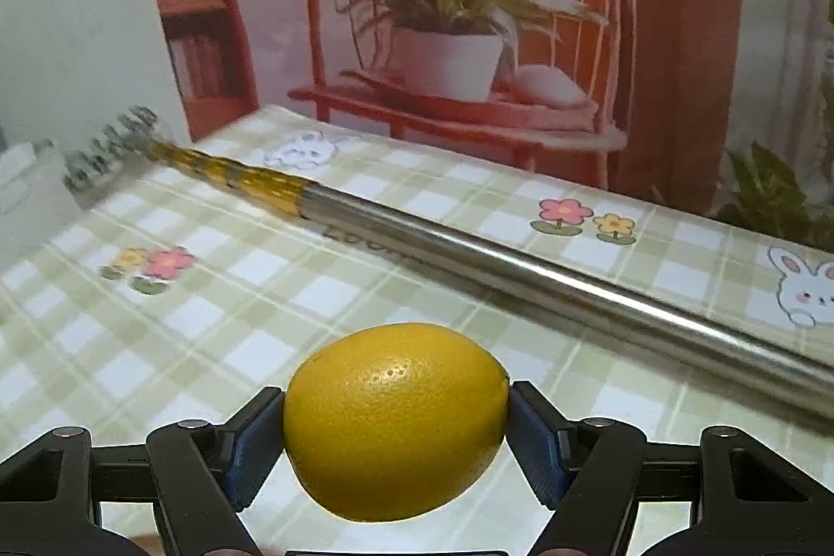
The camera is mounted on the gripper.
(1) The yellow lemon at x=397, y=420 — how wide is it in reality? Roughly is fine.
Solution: 2 in
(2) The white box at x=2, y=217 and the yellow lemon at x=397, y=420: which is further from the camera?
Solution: The white box
